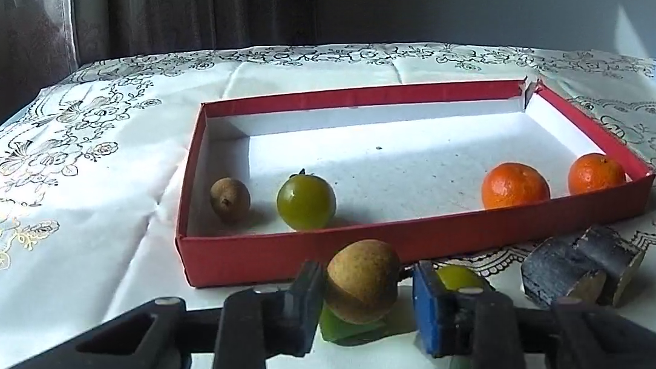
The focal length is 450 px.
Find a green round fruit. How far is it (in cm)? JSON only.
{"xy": [307, 199], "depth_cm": 25.2}
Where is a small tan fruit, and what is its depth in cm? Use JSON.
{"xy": [229, 194], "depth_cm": 26.2}
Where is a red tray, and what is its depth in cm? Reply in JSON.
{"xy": [404, 156], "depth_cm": 35.5}
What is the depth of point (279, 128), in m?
0.382
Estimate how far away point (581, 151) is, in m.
0.361
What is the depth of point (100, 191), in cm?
29.9
